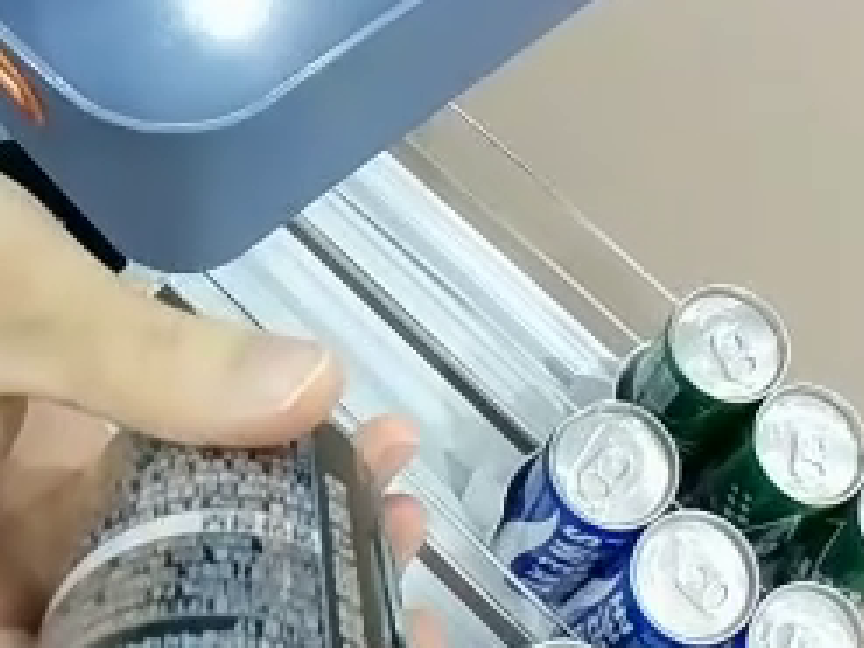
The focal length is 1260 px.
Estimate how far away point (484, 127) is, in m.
0.685
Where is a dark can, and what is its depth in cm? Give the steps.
Location: (697, 376)
Edges: (666, 327), (754, 402)
Span in the image = √((754 − 666)² + (402 − 327)²) = 116 px
Actual span ≈ 4.7 cm
Distance from the camera = focal length × actual span ÷ span in the image = 1260 × 4.7 ÷ 116 = 51.1 cm
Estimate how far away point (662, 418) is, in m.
0.514
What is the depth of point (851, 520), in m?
0.460
